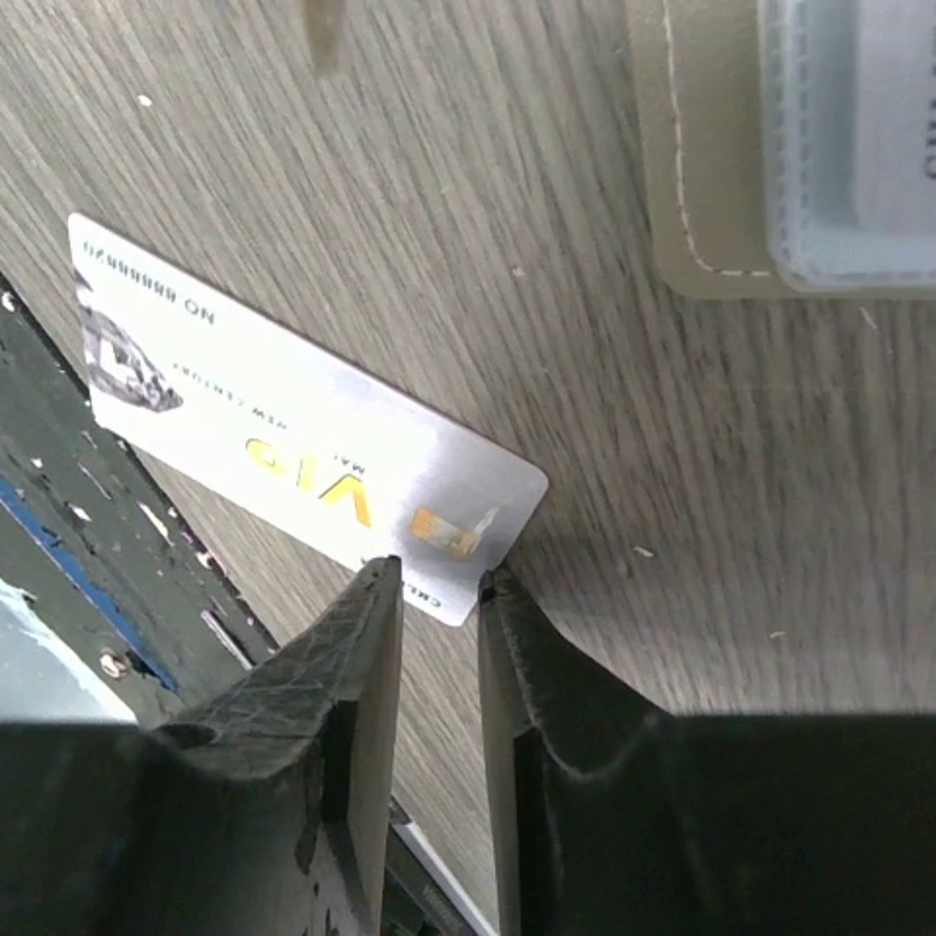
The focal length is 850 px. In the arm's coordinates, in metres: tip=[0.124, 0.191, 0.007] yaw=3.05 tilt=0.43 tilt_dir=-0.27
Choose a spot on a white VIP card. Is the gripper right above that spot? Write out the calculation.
White VIP card: at (254, 410)
Where the gripper would land: (446, 563)
Offset right in the picture ≈ -0.036 m
Offset up in the picture ≈ 0.024 m
Picture right, in the arm's axes = (cos(yaw), sin(yaw)) = (cos(3.05), sin(3.05)) = (-0.996, 0.091)
Picture up, in the arm's axes = (-sin(yaw), cos(yaw)) = (-0.091, -0.996)
Move = offset right × picture right + offset up × picture up = -0.036 × (-0.996, 0.091) + 0.024 × (-0.091, -0.996) = (0.034, -0.027) m
Target = tip + move = (0.124, 0.191) + (0.034, -0.027) = (0.158, 0.164) m
Distance to move = √(0.034² + (-0.027)²) = 0.043 m
Lined up (within 0.02 m)? 0.043 ≥ 0.02, so no
